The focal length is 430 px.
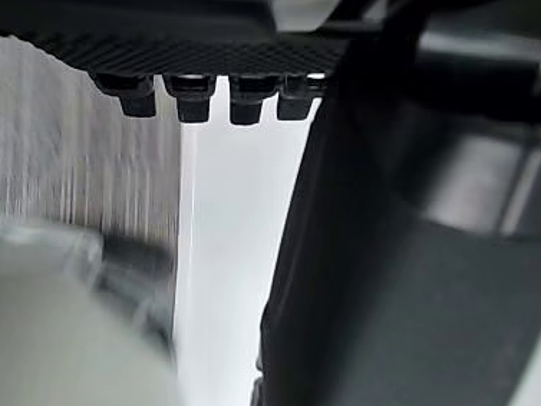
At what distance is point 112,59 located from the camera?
69 millimetres

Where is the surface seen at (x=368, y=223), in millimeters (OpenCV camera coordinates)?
(10, 2, 47)

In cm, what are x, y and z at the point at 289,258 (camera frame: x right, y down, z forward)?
(0.3, 0.8, 6.3)

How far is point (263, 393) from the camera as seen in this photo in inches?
2.85

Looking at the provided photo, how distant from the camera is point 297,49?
0.063 metres

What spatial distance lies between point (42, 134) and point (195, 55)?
0.576 metres

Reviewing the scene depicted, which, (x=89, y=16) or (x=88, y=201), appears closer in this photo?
(x=89, y=16)

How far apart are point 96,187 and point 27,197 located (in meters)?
0.091

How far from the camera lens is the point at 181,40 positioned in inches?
2.40

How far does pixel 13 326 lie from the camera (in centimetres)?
19.2

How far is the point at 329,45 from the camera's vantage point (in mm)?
61

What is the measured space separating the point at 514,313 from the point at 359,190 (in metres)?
0.021

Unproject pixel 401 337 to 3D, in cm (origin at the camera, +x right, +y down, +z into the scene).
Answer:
(1.4, 1.5, 5.0)

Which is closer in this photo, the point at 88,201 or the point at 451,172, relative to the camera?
the point at 451,172

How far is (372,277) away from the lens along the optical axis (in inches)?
1.88

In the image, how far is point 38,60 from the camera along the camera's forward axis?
0.553 meters

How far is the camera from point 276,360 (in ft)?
0.217

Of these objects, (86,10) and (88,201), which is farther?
(88,201)

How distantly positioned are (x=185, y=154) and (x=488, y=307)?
579mm

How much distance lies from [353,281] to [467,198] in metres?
0.015
